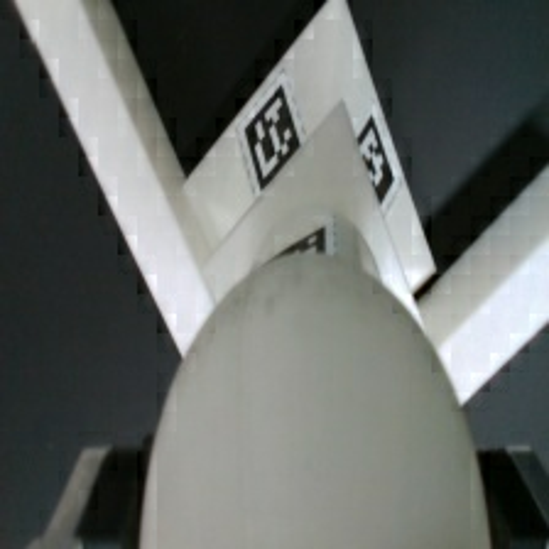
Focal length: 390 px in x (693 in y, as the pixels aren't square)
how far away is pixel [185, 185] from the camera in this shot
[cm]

17.8 centimetres.

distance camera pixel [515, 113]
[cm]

17.7 centimetres.

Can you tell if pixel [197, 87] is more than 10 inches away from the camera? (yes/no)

No.

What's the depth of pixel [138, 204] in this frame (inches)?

6.0 inches.

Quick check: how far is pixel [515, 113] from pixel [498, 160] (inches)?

0.5 inches.

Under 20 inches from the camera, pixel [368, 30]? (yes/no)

Yes.

